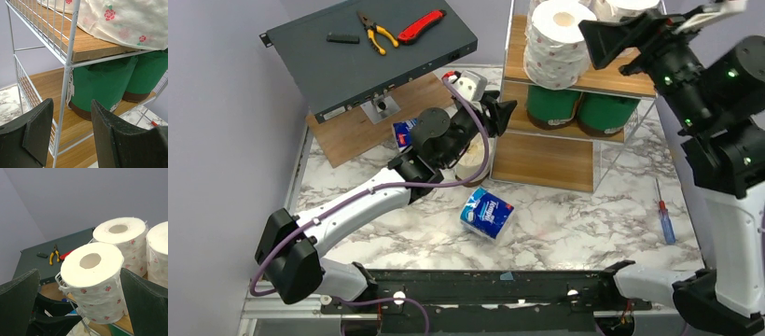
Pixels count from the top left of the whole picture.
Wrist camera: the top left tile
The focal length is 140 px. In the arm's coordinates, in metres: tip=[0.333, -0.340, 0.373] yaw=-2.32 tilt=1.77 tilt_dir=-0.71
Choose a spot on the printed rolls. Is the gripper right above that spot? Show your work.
Printed rolls: at (127, 21)
Going straight down, the gripper lands at: (70, 102)
Error right in the picture ≈ 0.032 m
Error up in the picture ≈ 0.009 m
Picture right, in the arm's axes = (cos(yaw), sin(yaw)) = (cos(-2.32), sin(-2.32)) = (-0.681, -0.732)
Picture up, in the arm's axes = (-sin(yaw), cos(yaw)) = (0.732, -0.681)
Move = error right · picture right + error up · picture up = 0.032 · (-0.681, -0.732) + 0.009 · (0.732, -0.681) = (-0.015, -0.030) m
Goal = tip + move = (0.333, -0.340) + (-0.015, -0.030) = (0.318, -0.370) m
Distance to move = √((-0.015)² + (-0.030)²) = 0.034 m
Lined up (within 0.02 m)? 0.034 ≥ 0.02, so no
